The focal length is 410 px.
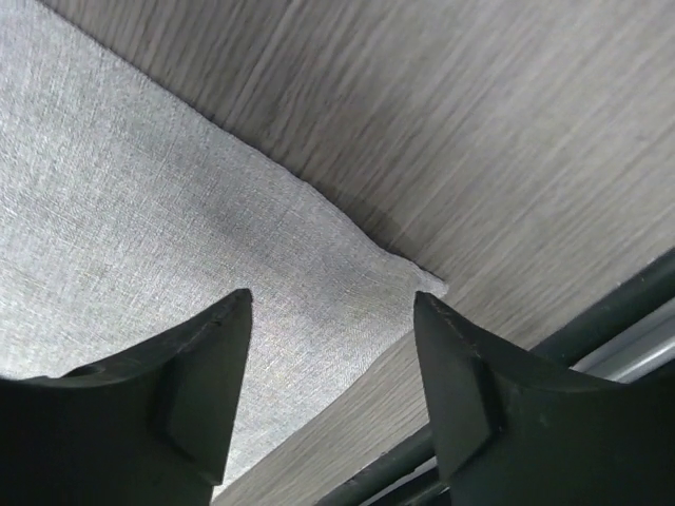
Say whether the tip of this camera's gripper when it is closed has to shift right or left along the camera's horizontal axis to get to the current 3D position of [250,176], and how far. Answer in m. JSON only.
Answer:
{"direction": "left", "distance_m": 0.027}

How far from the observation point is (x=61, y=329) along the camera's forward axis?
0.184 m

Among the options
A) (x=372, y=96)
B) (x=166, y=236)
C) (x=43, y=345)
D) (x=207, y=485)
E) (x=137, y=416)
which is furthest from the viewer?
(x=43, y=345)

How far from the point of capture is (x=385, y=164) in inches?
5.40

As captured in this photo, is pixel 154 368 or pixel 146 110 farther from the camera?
pixel 146 110

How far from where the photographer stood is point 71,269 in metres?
0.166

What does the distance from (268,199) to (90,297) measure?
9.3cm

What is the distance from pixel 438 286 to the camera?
0.531 feet

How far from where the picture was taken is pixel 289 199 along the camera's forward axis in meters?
0.144

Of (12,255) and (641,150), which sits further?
(12,255)

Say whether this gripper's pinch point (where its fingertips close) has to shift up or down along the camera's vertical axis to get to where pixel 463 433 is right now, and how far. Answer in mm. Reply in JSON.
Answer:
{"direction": "down", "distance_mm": 23}

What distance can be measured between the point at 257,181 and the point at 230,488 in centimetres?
20.6

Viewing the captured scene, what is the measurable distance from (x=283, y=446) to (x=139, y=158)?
0.550 feet

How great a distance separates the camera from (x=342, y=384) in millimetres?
196

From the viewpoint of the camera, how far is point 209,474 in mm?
103

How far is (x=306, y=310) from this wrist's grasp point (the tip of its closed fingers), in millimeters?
27

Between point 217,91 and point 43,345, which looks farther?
point 43,345

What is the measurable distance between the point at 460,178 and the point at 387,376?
0.101 m

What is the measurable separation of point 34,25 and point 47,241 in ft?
0.255

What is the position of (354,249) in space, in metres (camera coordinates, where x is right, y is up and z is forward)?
(0.006, 0.001, 0.155)

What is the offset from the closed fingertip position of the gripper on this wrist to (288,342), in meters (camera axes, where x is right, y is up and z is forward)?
(-0.020, -0.022, 0.034)

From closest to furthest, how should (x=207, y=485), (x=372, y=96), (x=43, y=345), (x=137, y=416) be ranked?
1. (x=137, y=416)
2. (x=207, y=485)
3. (x=372, y=96)
4. (x=43, y=345)

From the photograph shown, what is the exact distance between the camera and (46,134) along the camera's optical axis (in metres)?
0.136

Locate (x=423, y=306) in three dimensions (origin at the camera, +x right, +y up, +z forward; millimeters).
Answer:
(28, -18, 137)

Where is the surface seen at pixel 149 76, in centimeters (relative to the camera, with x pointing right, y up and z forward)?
(-5.8, 5.4, 12.6)

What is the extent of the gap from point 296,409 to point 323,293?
7.6cm

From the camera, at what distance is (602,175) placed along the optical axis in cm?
13.6
